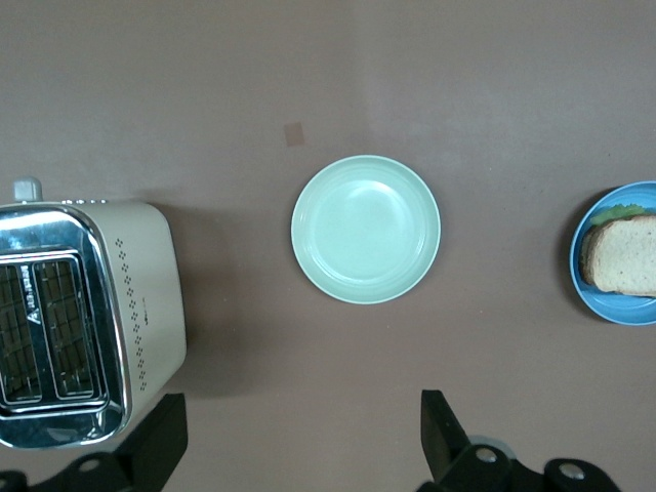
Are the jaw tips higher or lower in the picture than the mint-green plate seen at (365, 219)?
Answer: lower
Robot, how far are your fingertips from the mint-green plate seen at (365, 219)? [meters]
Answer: approximately 0.399 metres
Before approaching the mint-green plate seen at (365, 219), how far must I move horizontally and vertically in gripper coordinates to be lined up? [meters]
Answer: 0.056 metres to the right, 0.070 metres up
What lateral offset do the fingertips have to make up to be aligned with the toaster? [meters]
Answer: 0.221 metres to the left
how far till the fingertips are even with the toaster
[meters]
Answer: approximately 0.216 metres
